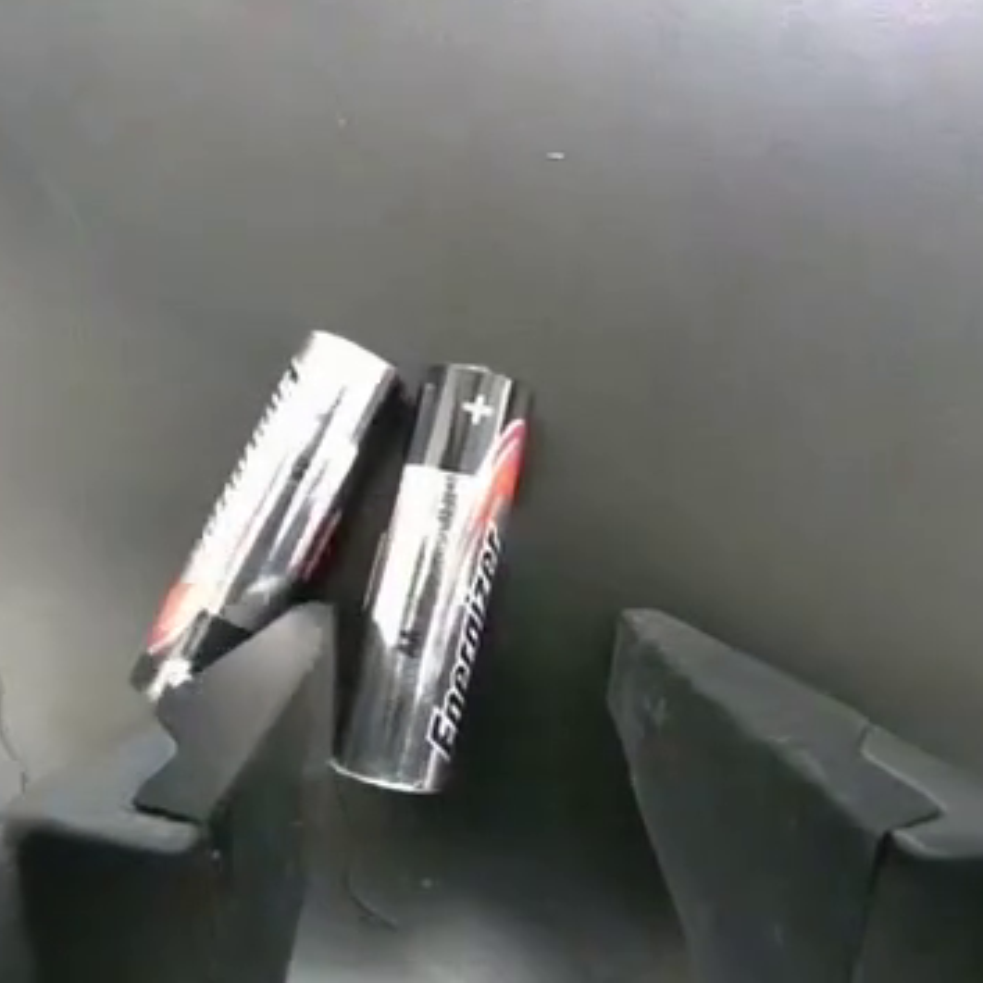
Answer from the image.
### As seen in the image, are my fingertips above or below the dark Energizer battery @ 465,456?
below

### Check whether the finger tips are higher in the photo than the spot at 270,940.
yes

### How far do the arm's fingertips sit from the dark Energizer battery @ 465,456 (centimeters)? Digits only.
2.4

